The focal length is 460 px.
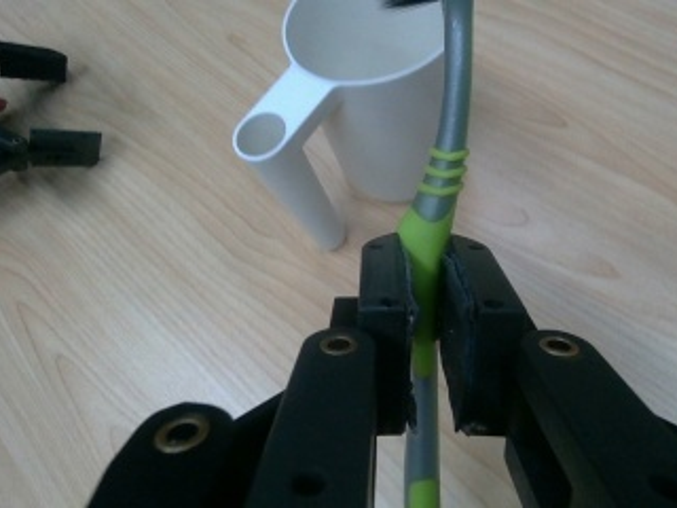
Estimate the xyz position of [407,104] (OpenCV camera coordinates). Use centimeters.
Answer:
(2.8, -5.9, 18.1)

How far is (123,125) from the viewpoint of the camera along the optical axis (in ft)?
1.117

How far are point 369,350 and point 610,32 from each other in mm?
298

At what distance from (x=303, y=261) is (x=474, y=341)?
18.8 centimetres

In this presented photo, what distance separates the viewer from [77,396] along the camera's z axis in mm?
261

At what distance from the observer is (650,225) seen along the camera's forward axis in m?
0.218

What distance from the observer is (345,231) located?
10.17 inches

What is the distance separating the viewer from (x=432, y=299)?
100mm

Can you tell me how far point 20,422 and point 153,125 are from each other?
7.86 inches

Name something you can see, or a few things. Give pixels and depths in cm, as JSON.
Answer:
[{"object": "white cup", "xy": [373, 96], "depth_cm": 17.5}]

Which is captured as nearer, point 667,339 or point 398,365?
point 398,365

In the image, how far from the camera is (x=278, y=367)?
0.781 feet

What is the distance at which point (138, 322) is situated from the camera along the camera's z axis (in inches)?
10.62

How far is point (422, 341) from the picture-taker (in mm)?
102

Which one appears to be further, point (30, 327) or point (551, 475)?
point (30, 327)

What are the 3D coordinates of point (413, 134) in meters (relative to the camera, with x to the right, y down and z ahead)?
(0.033, -0.053, 0.200)

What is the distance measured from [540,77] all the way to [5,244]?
35.9 centimetres

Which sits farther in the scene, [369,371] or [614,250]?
[614,250]
